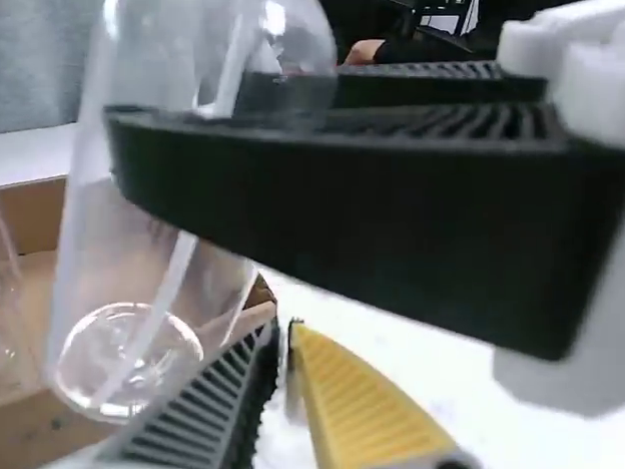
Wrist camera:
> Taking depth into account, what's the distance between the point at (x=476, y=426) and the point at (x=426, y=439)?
approx 17.9 cm
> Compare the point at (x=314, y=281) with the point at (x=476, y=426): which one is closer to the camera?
The point at (x=314, y=281) is in front.
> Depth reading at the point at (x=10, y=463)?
Close to 20.4 cm.
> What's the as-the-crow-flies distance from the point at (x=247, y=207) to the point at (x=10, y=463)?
About 21.6 cm.
